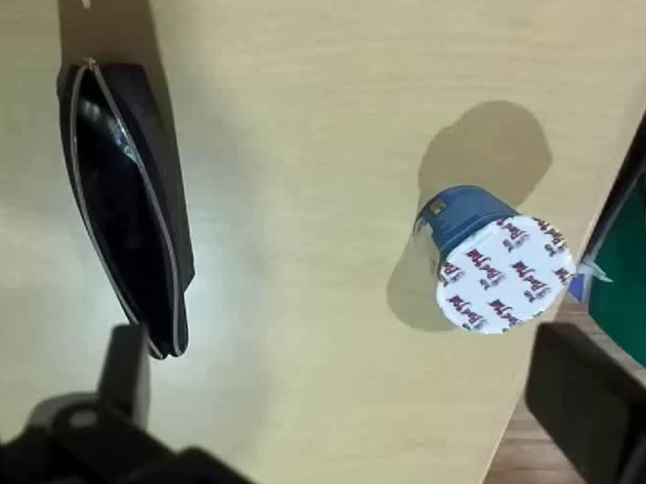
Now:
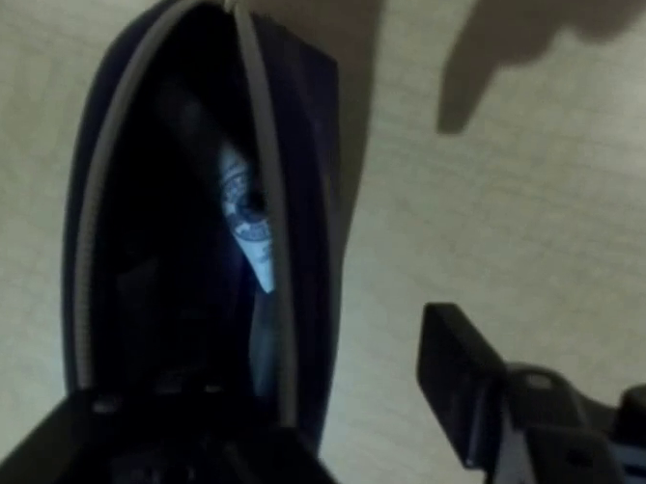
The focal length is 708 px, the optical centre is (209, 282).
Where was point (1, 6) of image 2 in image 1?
out of view
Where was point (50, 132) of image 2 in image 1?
[30, 144]
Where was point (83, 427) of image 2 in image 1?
on the gripper
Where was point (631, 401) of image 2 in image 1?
on the gripper
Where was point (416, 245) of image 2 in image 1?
[211, 142]
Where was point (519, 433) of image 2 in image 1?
on the gripper
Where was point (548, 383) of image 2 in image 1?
on the gripper
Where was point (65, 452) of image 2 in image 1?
on the gripper
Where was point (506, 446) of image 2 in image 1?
on the gripper
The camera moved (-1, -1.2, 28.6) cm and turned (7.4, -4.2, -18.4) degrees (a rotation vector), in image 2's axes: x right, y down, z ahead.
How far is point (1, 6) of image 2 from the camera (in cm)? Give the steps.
In image 1: out of view, so can't triangulate
Estimated depth ≈ 22.9 cm
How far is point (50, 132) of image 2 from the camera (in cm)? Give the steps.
In image 1: (30, 144)
Lens distortion: small
Without the rotation = (30, 144) rotated by (-7.4, 4.2, 18.4) degrees = (123, 197)
Disparity in x = 123 − 50 = 73 px
Pixels from centre = 123 − 209 = -86 px
Depth = (focal length × move right − pixels from centre × move ahead) / disparity = (708 × (-1) − (-86) × 28.6) / 73 = (-708 − (-2459.6)) / 73 = 1751.6 / 73 = 24.0 cm
